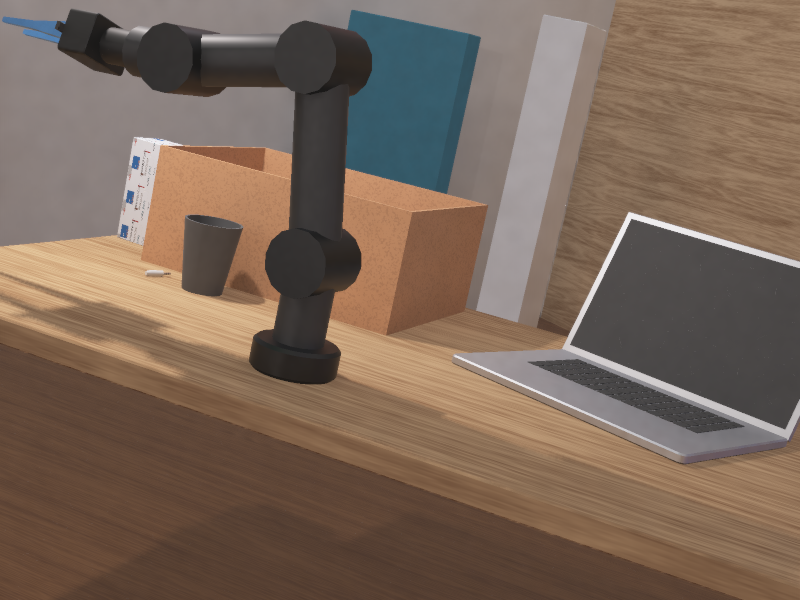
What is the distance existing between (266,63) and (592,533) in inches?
23.74

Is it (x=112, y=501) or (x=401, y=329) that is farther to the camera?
(x=112, y=501)

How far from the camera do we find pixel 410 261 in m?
1.682

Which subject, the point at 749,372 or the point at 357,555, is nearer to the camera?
the point at 749,372

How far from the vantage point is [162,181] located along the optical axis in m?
1.789

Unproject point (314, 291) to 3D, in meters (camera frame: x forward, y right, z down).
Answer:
(1.337, -0.091, -0.009)

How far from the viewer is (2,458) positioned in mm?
2819

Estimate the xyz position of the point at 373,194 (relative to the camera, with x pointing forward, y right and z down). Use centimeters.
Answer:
(198.3, -4.2, -16.7)

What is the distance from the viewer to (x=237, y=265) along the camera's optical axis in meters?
1.754

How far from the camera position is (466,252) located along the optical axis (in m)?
1.880

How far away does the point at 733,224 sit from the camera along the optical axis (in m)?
4.884

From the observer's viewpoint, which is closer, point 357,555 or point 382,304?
point 382,304

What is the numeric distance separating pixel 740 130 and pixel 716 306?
11.244 feet

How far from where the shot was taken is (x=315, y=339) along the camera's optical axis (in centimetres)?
137.6

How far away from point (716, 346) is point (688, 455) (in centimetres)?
30.1

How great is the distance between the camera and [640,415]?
1.490m

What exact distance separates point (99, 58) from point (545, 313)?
446.8 centimetres
